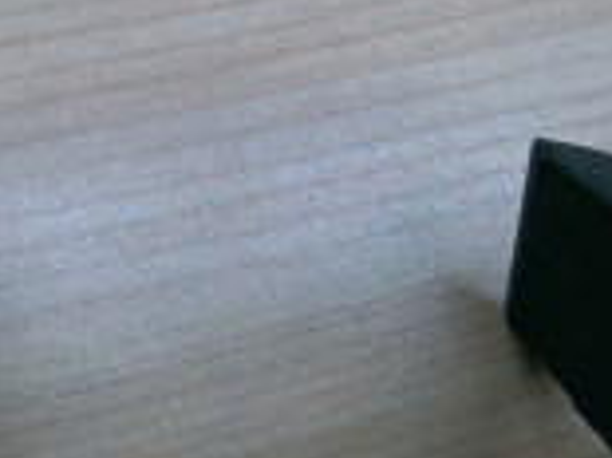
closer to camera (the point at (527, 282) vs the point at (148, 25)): point at (527, 282)
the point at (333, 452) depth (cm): 10.9
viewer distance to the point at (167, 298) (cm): 11.2
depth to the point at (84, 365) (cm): 10.6
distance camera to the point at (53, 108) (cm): 11.8
